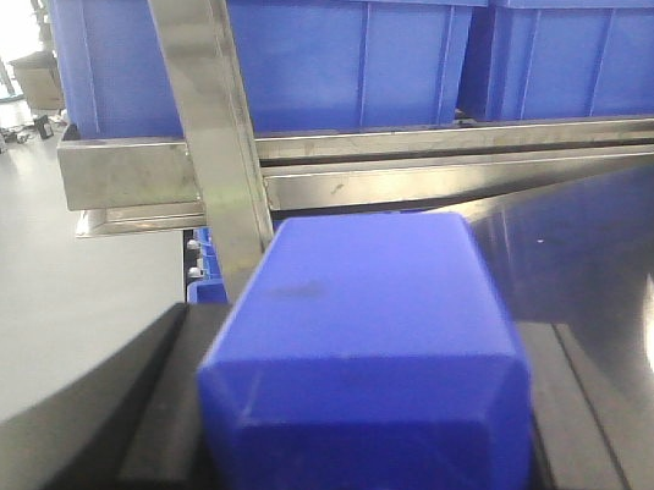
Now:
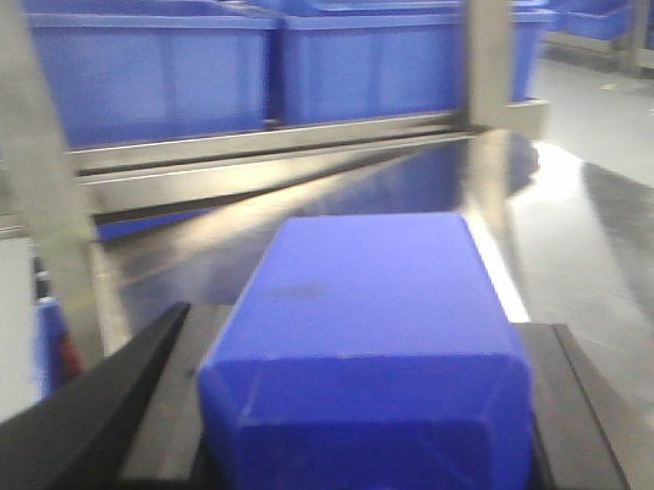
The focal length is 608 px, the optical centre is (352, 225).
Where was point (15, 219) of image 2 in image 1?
[193, 207]
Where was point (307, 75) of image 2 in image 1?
[517, 63]
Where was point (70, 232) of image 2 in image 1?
[248, 229]
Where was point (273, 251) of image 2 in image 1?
moved
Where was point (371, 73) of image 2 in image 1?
[594, 64]
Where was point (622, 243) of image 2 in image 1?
out of view
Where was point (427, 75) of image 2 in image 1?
out of view
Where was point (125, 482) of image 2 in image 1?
on the gripper
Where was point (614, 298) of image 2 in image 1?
out of view
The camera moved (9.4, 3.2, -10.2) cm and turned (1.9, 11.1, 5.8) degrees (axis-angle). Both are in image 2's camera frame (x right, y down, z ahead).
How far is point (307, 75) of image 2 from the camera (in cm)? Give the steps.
Same point in image 1: (517, 63)
Lens distortion: small
Corrected for the turn = (517, 63) rotated by (-1.9, -11.1, -5.8) degrees = (379, 80)
Parallax in x = 379 - 307 = 72 px
Pixels from centre = 379 - 352 = 27 px
Depth = (focal length * move right - pixels from centre * move ahead) / parallax = (608 * 9.4 - 27 * (-10.2)) / 72 = (5715.2 - (-275.4)) / 72 = 5990.6 / 72 = 83.2 cm
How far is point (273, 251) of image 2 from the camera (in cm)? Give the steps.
Same point in image 1: it moved, so can't triangulate
Depth: about 11.9 cm
